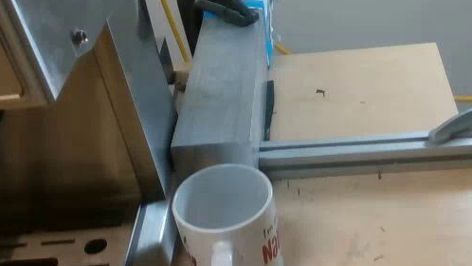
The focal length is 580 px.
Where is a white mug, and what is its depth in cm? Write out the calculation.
Pixel: (224, 206)
Edges: (190, 258), (277, 230)
Apparent span = sqrt((277 - 190)^2 + (258 - 230)^2) = 91 px
Real span: about 7.3 cm
Distance = focal length * real span / apparent span = 580 * 7.3 / 91 = 46.5 cm
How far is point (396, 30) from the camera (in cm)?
133.0
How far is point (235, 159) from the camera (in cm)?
54.8
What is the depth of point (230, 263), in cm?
42.7
